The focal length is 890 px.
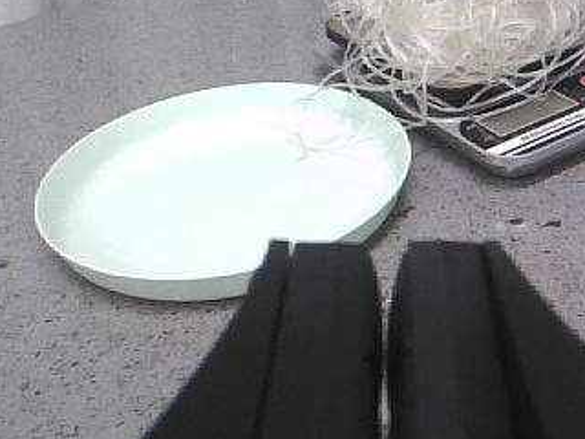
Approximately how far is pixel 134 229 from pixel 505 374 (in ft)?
1.224

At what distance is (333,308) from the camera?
0.100 meters

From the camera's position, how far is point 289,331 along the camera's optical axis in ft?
0.313

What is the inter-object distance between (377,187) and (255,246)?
67mm

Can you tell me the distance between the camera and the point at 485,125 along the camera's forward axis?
0.454 meters

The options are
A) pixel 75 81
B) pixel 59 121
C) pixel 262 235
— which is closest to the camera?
pixel 262 235

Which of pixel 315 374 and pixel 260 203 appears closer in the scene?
pixel 315 374

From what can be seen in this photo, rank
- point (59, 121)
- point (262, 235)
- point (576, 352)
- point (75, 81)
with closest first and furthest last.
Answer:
point (576, 352), point (262, 235), point (59, 121), point (75, 81)

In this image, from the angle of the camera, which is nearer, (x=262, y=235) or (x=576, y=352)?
(x=576, y=352)

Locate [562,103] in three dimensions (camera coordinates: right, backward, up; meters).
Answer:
(0.143, -0.462, 0.060)

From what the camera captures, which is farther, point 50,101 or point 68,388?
point 50,101

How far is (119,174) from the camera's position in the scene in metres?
0.494

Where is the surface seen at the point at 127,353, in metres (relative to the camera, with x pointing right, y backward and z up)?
(-0.065, -0.382, -0.053)

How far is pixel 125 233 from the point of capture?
448mm

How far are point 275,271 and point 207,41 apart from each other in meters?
0.580

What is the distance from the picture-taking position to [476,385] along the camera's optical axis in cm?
9.0

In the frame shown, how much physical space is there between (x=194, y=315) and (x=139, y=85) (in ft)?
0.858

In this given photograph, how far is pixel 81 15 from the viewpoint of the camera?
29.74 inches

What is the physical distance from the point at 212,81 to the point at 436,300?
1.685 ft

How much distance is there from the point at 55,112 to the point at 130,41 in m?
0.119

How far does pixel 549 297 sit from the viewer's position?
37.1cm

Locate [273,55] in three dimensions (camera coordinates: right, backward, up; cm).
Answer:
(-1.4, -62.4, 11.4)

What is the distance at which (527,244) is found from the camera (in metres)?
0.402
